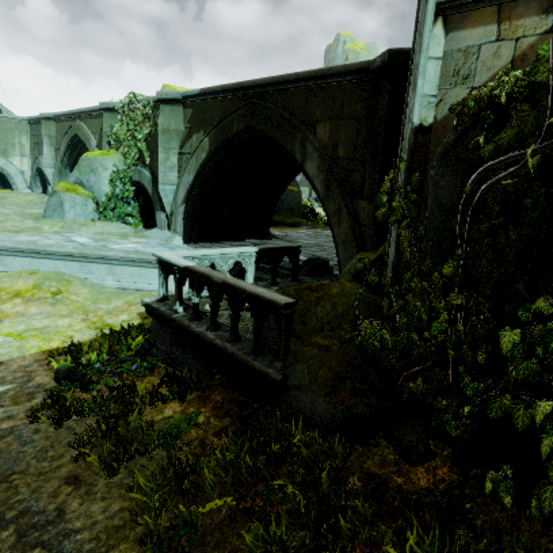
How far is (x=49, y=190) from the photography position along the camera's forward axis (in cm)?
2651

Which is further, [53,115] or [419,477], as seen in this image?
[53,115]

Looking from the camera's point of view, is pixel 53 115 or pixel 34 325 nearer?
pixel 34 325

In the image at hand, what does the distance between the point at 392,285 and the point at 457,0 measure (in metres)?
3.44

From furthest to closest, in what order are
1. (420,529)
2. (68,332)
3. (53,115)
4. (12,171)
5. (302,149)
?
(12,171), (53,115), (302,149), (68,332), (420,529)

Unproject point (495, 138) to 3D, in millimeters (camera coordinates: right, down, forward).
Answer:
(2050, -1292, 3938)

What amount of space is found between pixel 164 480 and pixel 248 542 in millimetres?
1386

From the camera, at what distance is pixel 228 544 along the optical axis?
4.08m

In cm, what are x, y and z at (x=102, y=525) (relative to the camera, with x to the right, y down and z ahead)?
(-172, 246, 444)

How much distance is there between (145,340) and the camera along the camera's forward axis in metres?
8.70

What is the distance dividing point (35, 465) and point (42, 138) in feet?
88.1

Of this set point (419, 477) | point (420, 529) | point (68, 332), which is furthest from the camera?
point (68, 332)

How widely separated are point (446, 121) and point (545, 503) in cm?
416

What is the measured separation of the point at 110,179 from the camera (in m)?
17.3

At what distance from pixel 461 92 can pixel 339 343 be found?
343 centimetres

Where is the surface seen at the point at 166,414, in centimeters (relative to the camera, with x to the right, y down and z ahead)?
(-155, 194, 628)

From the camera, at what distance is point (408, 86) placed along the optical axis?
572 cm

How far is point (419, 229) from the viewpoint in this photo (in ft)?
16.4

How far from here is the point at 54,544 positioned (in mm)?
4271

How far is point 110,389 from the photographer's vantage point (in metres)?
6.93

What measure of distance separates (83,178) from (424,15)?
15.8 metres

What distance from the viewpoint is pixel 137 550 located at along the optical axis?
4120 mm
